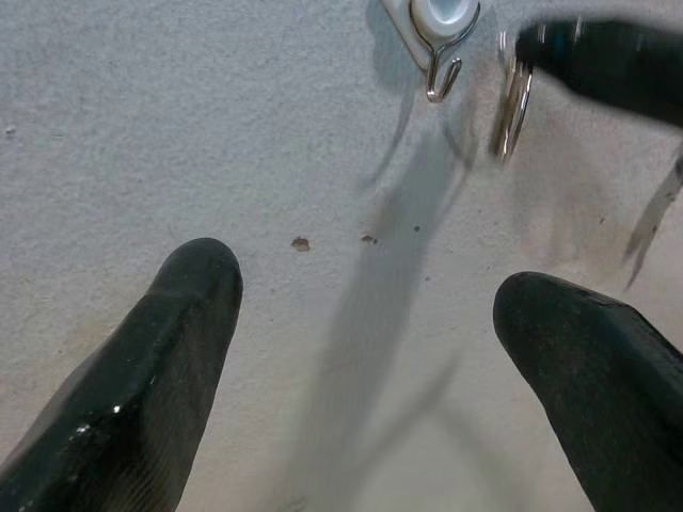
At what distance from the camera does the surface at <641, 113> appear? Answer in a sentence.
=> The depth of the surface at <641, 113> is 16.5 cm.
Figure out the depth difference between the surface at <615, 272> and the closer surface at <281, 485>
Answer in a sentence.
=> The surface at <615, 272> sits deeper in the scene than the surface at <281, 485>, by 4.7 cm.
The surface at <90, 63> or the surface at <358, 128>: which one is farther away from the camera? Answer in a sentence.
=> For the surface at <90, 63> versus the surface at <358, 128>, the deeper object is the surface at <358, 128>.
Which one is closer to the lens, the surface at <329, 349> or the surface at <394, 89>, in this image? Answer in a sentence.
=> Out of the surface at <329, 349> and the surface at <394, 89>, closest to the camera is the surface at <394, 89>.
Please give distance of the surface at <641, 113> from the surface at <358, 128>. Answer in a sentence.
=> The actual distance between the surface at <641, 113> and the surface at <358, 128> is close to 10.9 cm.
